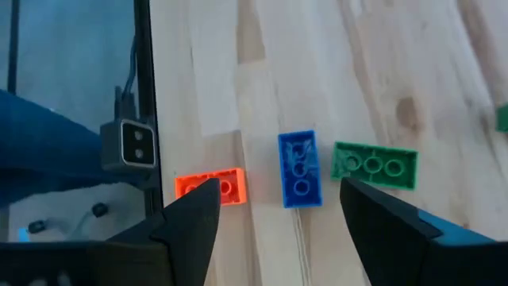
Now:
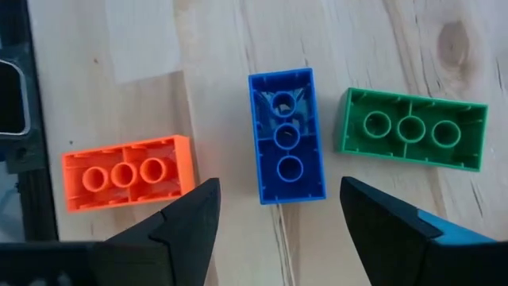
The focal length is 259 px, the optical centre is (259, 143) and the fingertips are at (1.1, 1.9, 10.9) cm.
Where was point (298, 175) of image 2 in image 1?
[306, 191]
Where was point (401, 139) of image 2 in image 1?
[367, 171]
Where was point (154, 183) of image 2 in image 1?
[224, 195]
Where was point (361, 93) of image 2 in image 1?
[342, 144]
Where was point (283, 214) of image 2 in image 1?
[300, 217]
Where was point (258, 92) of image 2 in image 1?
[284, 143]
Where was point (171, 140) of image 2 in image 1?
[234, 170]
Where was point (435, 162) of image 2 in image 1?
[389, 184]
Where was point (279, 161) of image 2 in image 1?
[295, 183]
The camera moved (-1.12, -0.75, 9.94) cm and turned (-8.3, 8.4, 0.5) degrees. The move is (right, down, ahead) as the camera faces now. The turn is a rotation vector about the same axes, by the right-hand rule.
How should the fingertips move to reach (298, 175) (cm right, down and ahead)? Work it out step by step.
In image 1: (306, 191)
Lens distortion: small
With the camera's turn undone = (306, 191) rotated by (8.3, -8.4, -0.5) degrees = (267, 152)
Parallax in x = 267 - 298 = -31 px
Pixels from centre = 267 - 259 = 8 px
Depth = (focal length · move right - pixels from centre · move ahead) / parallax = (259 · (-1.12) - 8 · 9.94) / (-31) = (-290.08 - 79.52) / (-31) = -369.6 / (-31) = 11.9 cm
Right of the camera = (x - centre x) · depth / focal length = (298 - 259) · 11.9 / 259 = 1.8 cm
Down from the camera = (y - centre y) · depth / focal length = (175 - 143) · 11.9 / 259 = 1.5 cm
Offset = (right, down, depth) - fingertips = (1.8, 1.5, 11.9) - (1.1, 1.9, 10.9) = (0.7, -0.4, 1.0) cm
Between the fingers? maybe
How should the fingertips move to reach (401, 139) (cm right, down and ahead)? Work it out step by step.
In image 1: (367, 171)
Lens distortion: small
With the camera's turn undone = (367, 171) rotated by (8.3, -8.4, -0.5) degrees = (324, 132)
Parallax in x = 324 - 401 = -77 px
Pixels from centre = 324 - 259 = 65 px
Depth = (focal length · move right - pixels from centre · move ahead) / parallax = (259 · (-1.12) - 65 · 9.94) / (-77) = (-290.08 - 646.1) / (-77) = -936.18 / (-77) = 12.2 cm
Right of the camera = (x - centre x) · depth / focal length = (401 - 259) · 12.2 / 259 = 6.7 cm
Down from the camera = (y - centre y) · depth / focal length = (139 - 143) · 12.2 / 259 = -0.2 cm
Offset = (right, down, depth) - fingertips = (6.7, -0.2, 12.2) - (1.1, 1.9, 10.9) = (5.6, -2.1, 1.3) cm
Between the fingers? no
